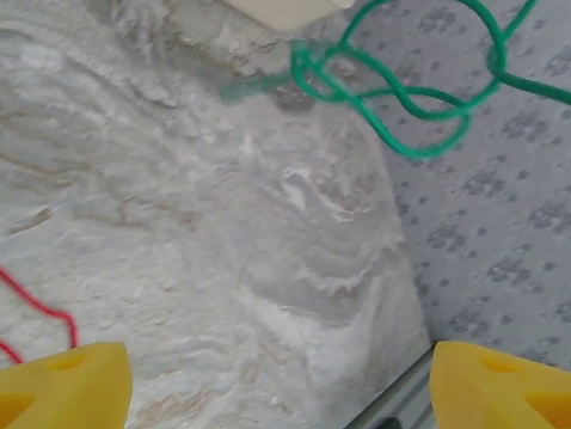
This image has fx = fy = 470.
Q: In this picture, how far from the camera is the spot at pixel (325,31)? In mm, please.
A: About 558 millimetres.
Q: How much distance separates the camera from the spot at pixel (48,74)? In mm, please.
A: About 248 millimetres.
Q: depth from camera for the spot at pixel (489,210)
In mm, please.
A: About 612 millimetres.
